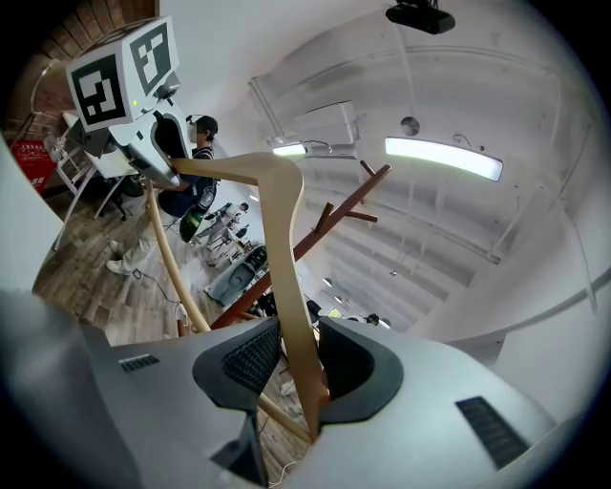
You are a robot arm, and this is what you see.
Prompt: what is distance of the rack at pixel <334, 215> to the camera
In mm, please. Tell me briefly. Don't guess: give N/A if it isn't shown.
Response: 377 millimetres, roughly.

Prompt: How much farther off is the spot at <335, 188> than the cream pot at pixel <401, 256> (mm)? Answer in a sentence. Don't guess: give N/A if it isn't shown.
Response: N/A

